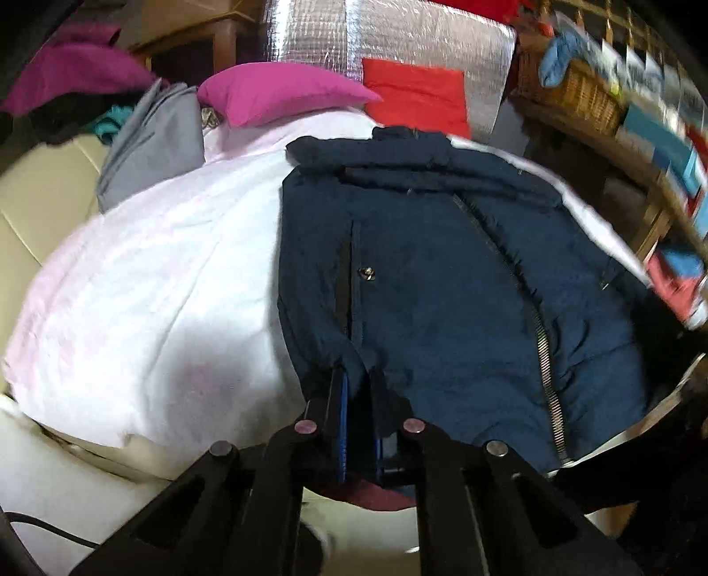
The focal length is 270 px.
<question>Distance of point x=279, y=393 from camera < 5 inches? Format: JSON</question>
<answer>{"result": false}</answer>
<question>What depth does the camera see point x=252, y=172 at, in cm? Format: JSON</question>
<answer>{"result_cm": 40.4}</answer>
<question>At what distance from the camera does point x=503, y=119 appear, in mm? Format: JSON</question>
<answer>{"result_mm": 911}</answer>
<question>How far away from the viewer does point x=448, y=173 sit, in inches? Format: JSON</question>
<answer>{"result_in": 14.1}</answer>
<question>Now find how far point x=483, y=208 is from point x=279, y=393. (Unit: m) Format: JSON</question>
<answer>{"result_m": 0.341}</answer>
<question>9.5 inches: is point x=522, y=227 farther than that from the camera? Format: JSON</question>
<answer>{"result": true}</answer>
